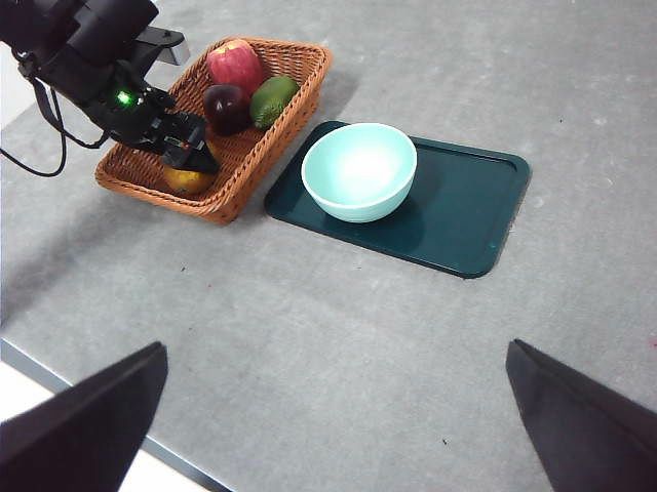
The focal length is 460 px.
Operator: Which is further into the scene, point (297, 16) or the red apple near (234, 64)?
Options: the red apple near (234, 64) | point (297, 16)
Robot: point (297, 16)
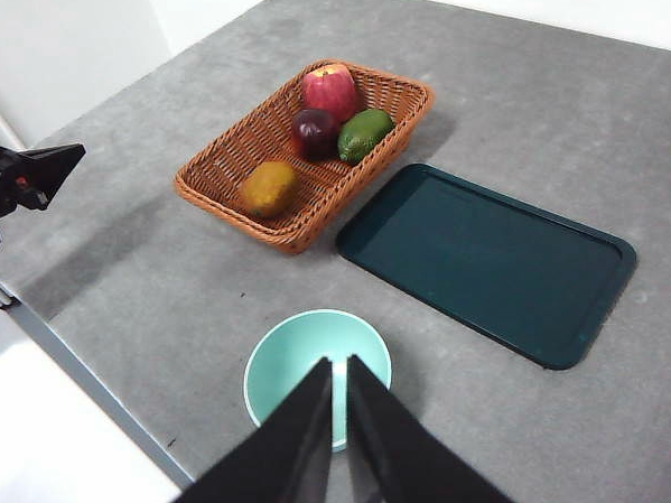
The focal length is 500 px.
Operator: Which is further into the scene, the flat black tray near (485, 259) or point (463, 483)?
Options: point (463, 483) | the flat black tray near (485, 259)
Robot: the flat black tray near (485, 259)
